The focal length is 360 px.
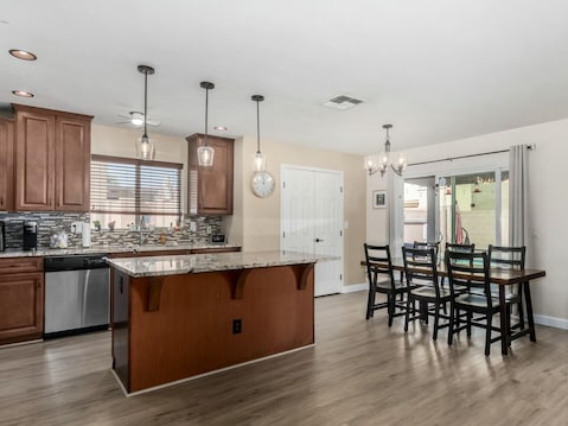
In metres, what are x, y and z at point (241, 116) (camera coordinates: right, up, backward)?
(-0.50, 1.14, -4.31)

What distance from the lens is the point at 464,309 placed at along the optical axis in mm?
3670

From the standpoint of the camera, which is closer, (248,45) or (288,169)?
(248,45)

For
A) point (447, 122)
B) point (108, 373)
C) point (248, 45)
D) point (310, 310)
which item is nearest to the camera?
point (248, 45)

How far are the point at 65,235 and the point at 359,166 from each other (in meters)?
4.76

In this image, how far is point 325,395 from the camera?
2.63m

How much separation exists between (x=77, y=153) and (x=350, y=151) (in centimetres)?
408

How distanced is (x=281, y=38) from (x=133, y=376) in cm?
262

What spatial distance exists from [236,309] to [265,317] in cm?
32

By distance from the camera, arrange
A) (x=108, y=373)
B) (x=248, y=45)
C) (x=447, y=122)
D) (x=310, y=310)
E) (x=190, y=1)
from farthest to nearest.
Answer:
(x=447, y=122) → (x=310, y=310) → (x=108, y=373) → (x=248, y=45) → (x=190, y=1)

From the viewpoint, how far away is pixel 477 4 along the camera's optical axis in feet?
6.66

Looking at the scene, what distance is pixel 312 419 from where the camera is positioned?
232 cm

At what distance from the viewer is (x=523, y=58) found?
268 centimetres

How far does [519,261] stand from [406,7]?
10.9 feet

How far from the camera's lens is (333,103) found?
3746mm

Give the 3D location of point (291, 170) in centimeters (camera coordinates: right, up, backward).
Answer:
(12, 67, -573)

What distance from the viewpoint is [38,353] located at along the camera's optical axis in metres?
3.53

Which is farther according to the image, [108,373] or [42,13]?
[108,373]

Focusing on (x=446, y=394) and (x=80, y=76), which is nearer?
(x=446, y=394)

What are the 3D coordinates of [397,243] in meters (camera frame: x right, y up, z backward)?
(1.96, -0.53, -6.16)

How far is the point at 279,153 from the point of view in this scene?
559 cm

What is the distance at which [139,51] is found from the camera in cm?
268

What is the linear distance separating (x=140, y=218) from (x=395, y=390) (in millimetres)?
3862
